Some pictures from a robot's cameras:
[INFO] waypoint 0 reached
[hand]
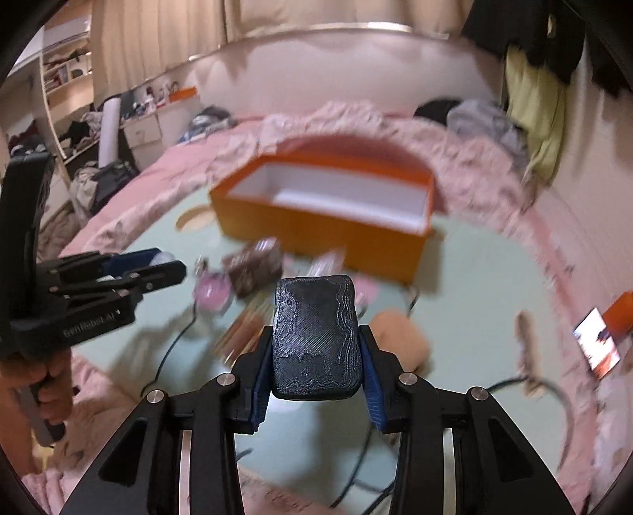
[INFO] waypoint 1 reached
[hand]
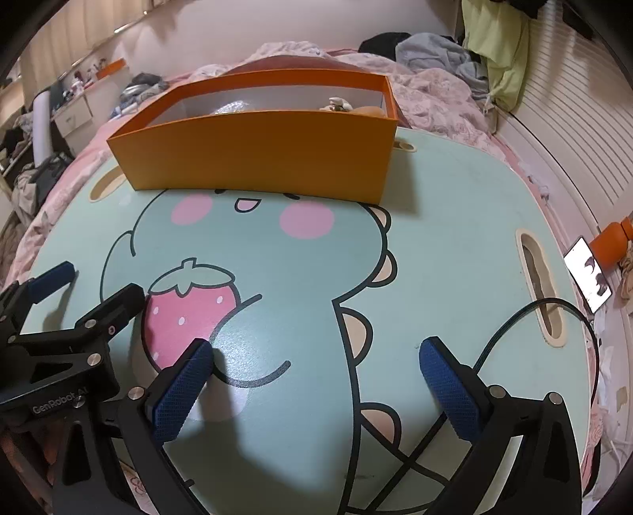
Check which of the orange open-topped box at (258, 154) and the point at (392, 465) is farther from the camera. the orange open-topped box at (258, 154)
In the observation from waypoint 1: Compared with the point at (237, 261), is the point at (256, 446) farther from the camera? no
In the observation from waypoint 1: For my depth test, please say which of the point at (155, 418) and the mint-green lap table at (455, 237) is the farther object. the mint-green lap table at (455, 237)
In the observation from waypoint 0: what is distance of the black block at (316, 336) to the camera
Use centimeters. 10.4 cm
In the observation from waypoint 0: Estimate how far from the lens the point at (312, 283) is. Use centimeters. 12.0 cm
